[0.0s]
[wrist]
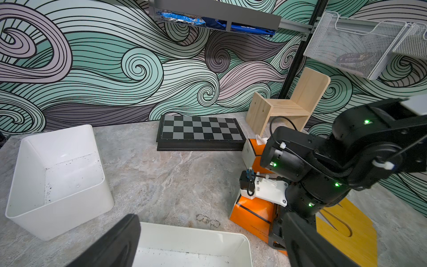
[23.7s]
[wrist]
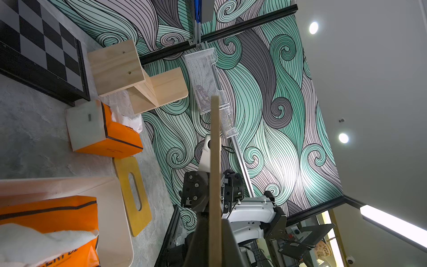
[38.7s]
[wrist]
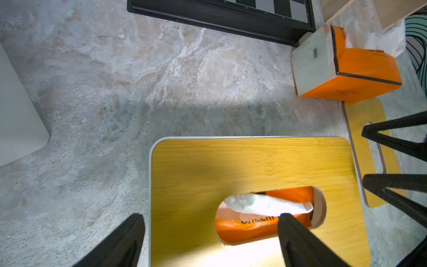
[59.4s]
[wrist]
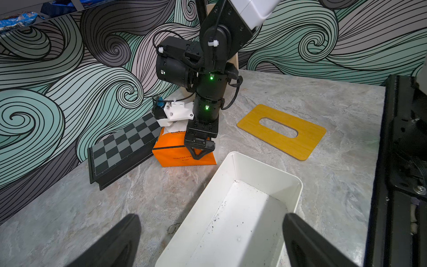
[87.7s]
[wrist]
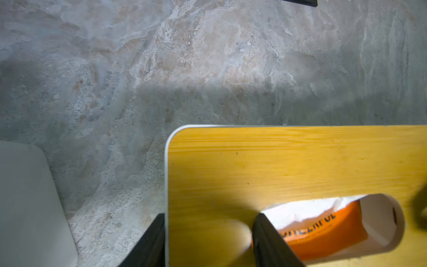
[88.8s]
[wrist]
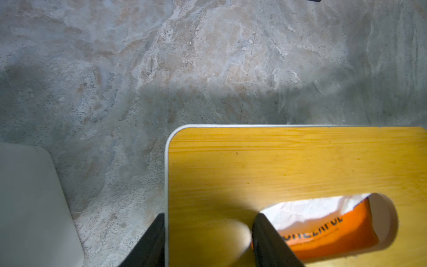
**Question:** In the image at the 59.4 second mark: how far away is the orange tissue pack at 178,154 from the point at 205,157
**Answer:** 6.9 centimeters

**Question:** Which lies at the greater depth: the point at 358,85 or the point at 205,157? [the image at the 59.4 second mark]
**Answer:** The point at 358,85

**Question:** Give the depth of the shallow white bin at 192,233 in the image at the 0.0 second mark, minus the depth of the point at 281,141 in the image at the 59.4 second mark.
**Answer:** -14.5 centimeters

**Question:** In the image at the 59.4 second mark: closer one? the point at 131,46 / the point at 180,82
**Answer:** The point at 180,82

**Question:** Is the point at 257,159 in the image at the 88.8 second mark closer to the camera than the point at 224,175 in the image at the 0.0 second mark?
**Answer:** Yep

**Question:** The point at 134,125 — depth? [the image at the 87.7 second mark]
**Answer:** 16.9 centimeters

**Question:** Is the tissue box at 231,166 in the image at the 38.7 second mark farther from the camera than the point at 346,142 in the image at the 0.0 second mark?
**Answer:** Nope

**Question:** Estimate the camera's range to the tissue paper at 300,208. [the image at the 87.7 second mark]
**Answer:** 10.0 centimeters

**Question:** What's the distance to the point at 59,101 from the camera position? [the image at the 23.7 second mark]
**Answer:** 29.7 centimeters

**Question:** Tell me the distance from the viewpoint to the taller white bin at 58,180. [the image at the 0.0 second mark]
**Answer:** 37.1 centimeters

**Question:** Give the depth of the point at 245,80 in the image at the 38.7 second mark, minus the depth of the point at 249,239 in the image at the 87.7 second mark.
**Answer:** 17.4 centimeters

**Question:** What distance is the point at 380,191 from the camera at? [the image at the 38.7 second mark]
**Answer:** 15.8 centimeters

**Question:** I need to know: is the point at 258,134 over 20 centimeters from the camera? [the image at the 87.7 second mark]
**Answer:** Nope

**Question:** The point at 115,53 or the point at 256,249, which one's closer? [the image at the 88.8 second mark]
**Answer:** The point at 256,249

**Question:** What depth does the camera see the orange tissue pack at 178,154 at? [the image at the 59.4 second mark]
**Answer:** 37.3 centimeters

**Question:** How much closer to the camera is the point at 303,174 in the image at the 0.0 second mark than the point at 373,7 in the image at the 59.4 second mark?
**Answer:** 20.4 centimeters

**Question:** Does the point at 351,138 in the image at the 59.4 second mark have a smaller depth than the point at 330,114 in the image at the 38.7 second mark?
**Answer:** Nope

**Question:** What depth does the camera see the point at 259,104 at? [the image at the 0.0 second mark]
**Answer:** 61.6 centimeters

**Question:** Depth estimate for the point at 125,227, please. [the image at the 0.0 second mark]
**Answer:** 8.0 centimeters

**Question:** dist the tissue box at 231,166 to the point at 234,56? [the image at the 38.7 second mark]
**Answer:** 19.7 centimeters

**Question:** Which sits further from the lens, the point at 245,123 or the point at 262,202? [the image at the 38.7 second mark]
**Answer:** The point at 245,123

